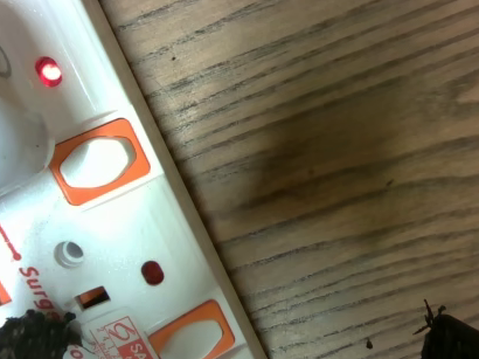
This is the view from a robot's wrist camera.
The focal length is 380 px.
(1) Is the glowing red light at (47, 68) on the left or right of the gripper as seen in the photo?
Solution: left
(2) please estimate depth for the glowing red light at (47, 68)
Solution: 87 mm
